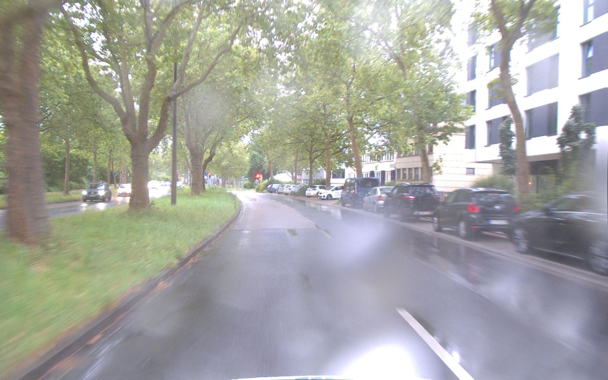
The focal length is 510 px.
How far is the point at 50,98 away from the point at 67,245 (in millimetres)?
26630

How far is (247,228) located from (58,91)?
21543mm

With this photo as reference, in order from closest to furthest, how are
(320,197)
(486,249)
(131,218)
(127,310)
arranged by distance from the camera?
(127,310)
(486,249)
(131,218)
(320,197)

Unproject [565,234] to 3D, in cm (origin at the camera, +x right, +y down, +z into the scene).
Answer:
(513, 90, 1022)

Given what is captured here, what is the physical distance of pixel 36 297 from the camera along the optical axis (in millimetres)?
5464

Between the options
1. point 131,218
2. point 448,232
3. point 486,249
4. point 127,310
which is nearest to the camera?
point 127,310

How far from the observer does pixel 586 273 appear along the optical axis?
9.04 m

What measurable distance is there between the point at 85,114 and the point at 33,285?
42.3 meters

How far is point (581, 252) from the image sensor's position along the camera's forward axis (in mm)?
9736

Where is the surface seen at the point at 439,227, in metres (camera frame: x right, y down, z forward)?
(4.45, 1.31, 17.49)

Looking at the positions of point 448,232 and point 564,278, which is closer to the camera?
point 564,278

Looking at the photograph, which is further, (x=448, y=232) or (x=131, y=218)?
(x=131, y=218)

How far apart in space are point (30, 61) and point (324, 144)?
175 ft

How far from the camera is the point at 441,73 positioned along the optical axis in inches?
980

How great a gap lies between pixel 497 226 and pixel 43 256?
1144 cm

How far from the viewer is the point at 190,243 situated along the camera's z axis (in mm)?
11778

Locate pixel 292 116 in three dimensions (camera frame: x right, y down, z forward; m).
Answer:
(-1.82, -7.27, 55.42)

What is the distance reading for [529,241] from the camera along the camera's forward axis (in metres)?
11.7

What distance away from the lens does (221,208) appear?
2625 centimetres

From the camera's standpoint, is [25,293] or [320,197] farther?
[320,197]

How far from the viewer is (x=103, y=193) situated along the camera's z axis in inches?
1785

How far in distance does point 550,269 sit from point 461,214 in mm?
5746

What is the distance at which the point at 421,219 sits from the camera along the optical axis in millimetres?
23291
